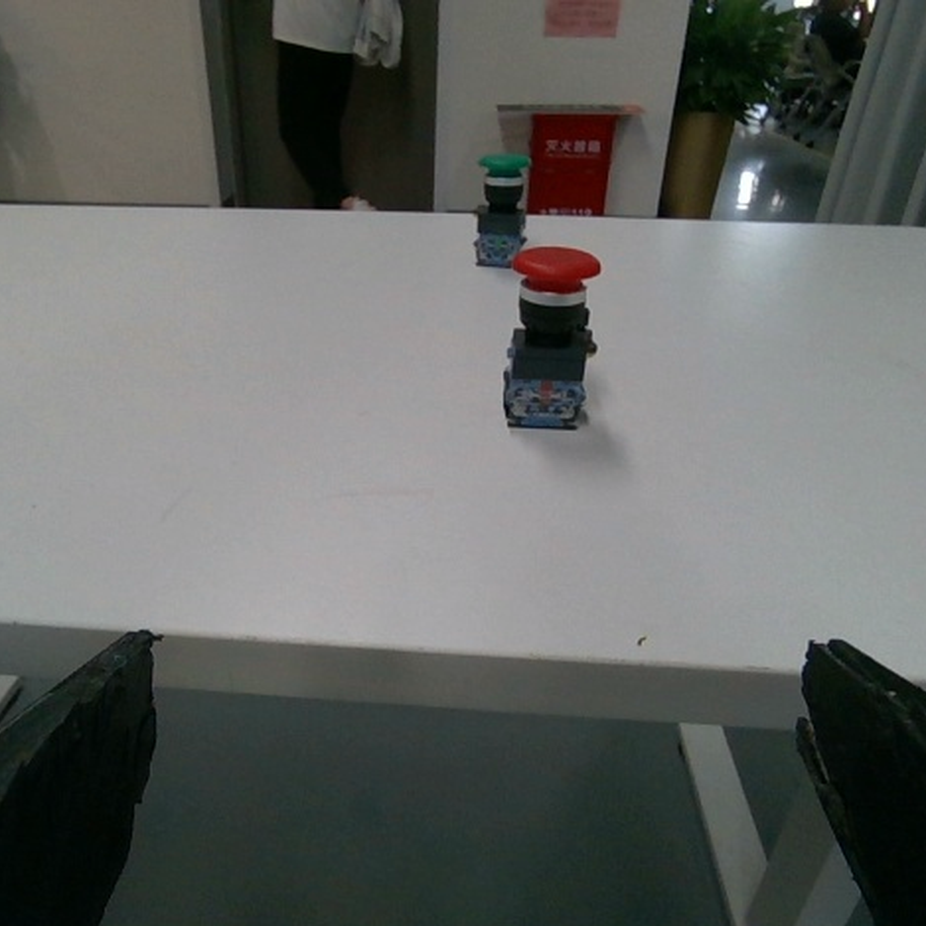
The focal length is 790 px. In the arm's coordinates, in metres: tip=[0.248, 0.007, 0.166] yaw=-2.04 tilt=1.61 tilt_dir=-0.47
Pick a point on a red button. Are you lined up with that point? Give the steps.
Red button: at (551, 340)
Spot straight below the gripper: below the picture
Offset right in the picture ≈ 0.054 m
Offset up in the picture ≈ 0.246 m
Picture right, in the arm's axes = (cos(yaw), sin(yaw)) = (cos(-2.04), sin(-2.04)) = (-0.452, -0.892)
Picture up, in the arm's axes = (-sin(yaw), cos(yaw)) = (0.892, -0.452)
Move = offset right × picture right + offset up × picture up = 0.054 × (-0.452, -0.892) + 0.246 × (0.892, -0.452) = (0.195, -0.159) m
Goal = tip + move = (0.248, 0.007) + (0.195, -0.159) = (0.443, -0.152) m
Distance to move = √(0.195² + (-0.159)²) = 0.252 m
Lined up (within 0.02 m)? 0.252 ≥ 0.02, so no
